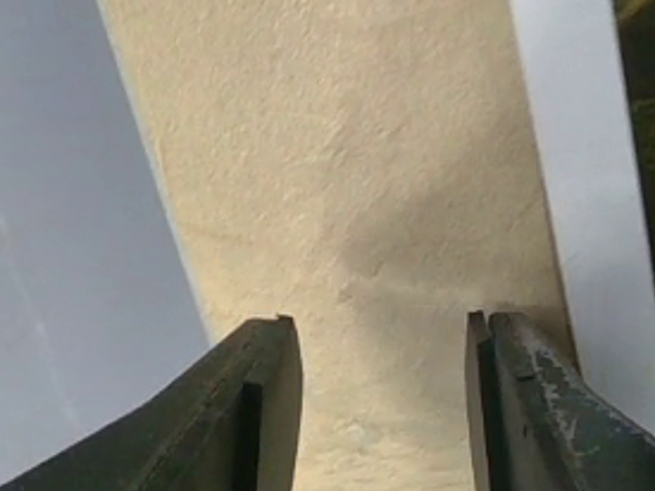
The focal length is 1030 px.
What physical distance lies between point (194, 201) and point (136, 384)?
6.1 centimetres

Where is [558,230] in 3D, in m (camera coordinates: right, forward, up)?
(0.031, 0.136, 0.002)

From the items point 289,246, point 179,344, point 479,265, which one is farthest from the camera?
point 179,344

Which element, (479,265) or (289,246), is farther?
(289,246)

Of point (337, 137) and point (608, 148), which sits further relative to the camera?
point (337, 137)

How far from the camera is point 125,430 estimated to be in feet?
0.336

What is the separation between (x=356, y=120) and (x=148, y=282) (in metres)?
0.073

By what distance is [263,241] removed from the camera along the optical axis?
17.2 centimetres

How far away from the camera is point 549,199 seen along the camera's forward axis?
13.4cm

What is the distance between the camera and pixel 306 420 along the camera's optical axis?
0.186m

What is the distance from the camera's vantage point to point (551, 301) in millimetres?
142

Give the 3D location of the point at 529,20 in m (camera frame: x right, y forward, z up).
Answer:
(0.025, 0.124, 0.028)

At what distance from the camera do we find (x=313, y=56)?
0.487 ft

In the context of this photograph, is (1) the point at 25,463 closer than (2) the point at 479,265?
No

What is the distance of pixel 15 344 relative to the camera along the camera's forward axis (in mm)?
221

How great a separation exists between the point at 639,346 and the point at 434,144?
0.129 ft

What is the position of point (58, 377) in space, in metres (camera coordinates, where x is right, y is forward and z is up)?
(-0.056, 0.228, -0.028)

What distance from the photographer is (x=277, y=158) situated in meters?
0.162

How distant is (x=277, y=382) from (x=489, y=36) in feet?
0.168

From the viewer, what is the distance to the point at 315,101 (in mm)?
152

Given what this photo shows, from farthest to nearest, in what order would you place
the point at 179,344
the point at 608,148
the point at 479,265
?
the point at 179,344 > the point at 479,265 > the point at 608,148

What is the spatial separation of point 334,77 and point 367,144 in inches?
0.43

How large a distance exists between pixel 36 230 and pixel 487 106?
0.114 m
